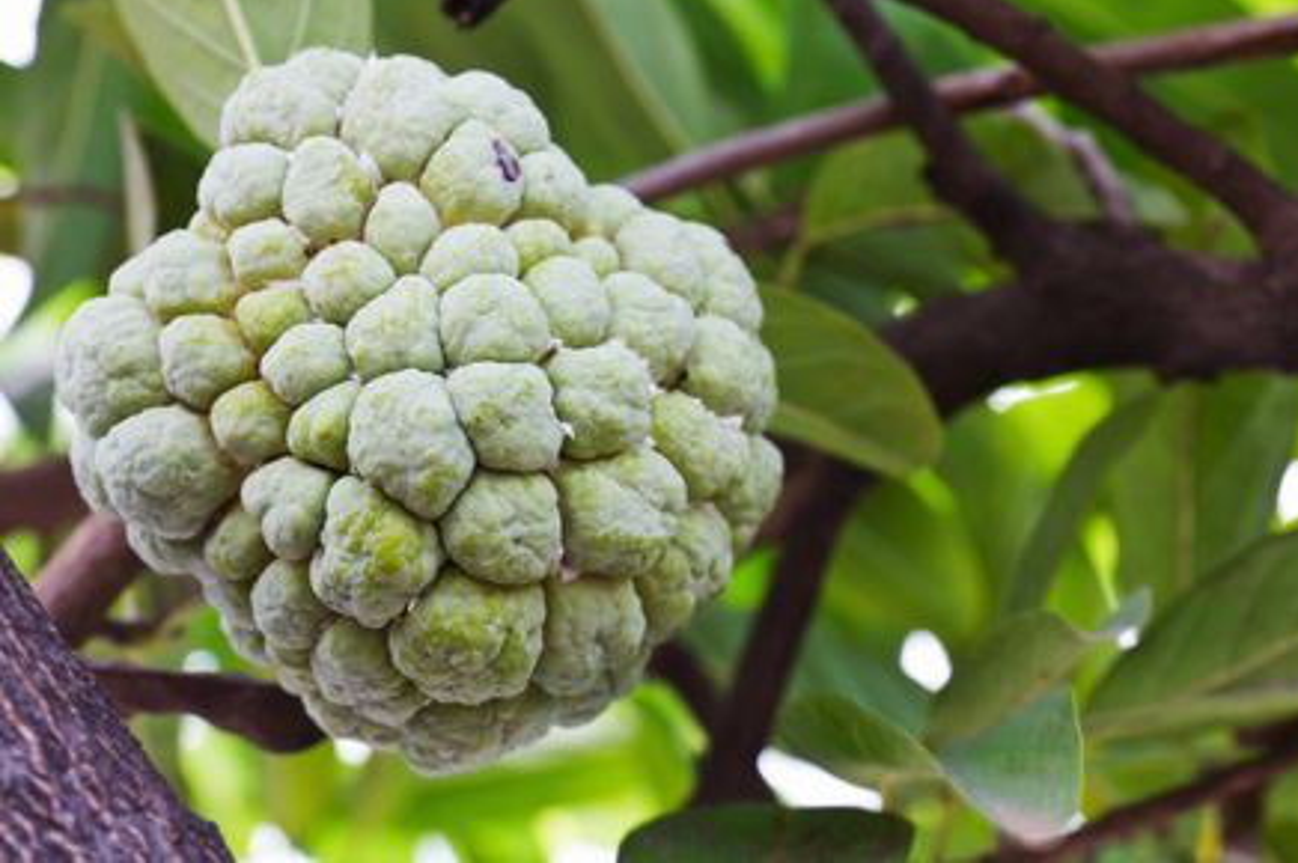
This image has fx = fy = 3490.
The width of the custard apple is 3.0 in.
